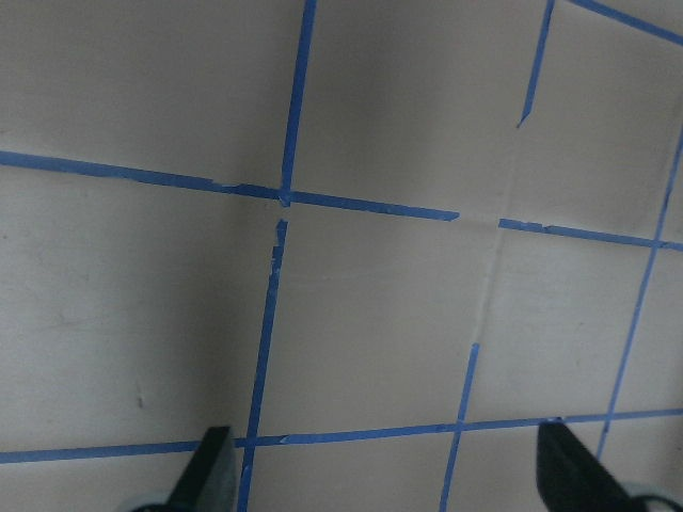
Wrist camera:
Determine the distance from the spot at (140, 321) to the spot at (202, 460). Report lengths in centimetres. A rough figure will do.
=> 32
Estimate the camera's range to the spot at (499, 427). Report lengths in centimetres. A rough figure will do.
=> 60
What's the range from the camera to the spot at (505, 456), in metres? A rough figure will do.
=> 0.61
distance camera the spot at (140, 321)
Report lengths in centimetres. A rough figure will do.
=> 42
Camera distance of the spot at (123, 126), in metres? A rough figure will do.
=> 0.38
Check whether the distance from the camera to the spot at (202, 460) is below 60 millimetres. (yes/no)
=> No
